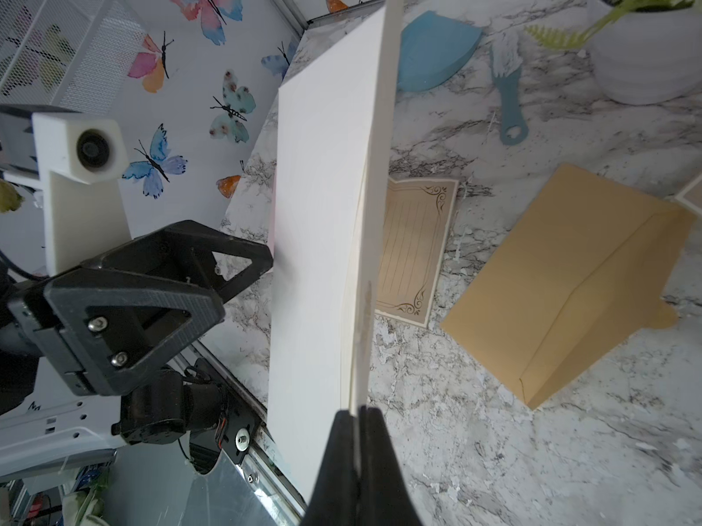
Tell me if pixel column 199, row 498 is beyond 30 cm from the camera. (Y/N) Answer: Y
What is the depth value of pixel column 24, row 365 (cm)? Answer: 19.8 cm
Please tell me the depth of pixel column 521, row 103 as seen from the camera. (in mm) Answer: 372 mm
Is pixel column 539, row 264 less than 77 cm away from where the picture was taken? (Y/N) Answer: Y
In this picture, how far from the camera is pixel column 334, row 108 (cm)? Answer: 12.1 cm
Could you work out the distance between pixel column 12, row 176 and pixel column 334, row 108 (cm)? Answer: 16.9 cm
